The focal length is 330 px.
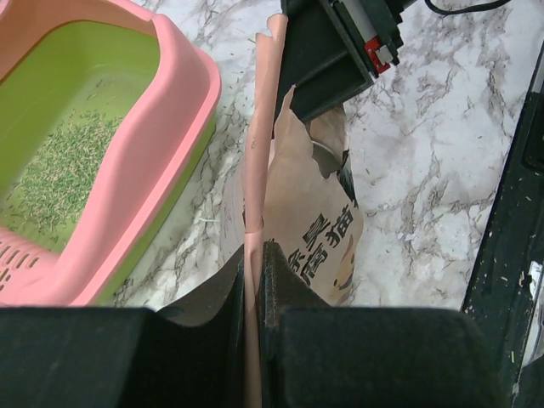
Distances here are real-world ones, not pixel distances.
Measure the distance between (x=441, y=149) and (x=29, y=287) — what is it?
18.45 inches

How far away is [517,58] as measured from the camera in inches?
17.50

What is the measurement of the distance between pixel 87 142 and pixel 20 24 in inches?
5.88

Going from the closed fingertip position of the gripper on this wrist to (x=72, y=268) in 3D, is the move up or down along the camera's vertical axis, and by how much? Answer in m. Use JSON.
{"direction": "down", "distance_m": 0.036}

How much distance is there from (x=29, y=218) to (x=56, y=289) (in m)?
0.198

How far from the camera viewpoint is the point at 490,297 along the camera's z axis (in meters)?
0.352

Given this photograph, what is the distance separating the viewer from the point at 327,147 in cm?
21.9

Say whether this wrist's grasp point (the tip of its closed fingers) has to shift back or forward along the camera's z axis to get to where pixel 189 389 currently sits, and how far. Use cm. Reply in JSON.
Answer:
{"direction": "back", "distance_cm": 10.3}

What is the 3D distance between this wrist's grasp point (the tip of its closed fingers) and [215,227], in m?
0.269

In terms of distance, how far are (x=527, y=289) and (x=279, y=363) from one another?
0.423 m

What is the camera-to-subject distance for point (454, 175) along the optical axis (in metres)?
0.400

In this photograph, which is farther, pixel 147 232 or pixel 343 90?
pixel 147 232

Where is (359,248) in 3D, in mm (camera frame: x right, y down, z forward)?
(97, 46, 383)

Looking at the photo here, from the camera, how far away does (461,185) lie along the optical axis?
1.297 ft

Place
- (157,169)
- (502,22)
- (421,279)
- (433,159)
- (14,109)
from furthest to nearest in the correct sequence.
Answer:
(502,22)
(14,109)
(433,159)
(421,279)
(157,169)

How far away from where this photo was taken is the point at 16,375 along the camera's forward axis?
3.0 cm

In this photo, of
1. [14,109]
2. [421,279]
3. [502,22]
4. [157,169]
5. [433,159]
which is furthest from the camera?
[502,22]

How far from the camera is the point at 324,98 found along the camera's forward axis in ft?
0.684

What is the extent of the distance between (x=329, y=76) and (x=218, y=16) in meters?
0.414

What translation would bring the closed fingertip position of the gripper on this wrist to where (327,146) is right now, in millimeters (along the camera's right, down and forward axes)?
(42, -59, 70)

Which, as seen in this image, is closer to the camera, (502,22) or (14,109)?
(14,109)

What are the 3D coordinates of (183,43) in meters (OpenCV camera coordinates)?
(-0.092, -0.165, 0.332)

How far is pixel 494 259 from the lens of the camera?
0.364m

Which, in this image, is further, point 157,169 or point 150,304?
point 150,304

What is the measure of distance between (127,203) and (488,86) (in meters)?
0.466

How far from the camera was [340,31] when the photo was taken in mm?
182

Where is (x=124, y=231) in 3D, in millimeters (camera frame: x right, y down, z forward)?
(-149, 23, 328)
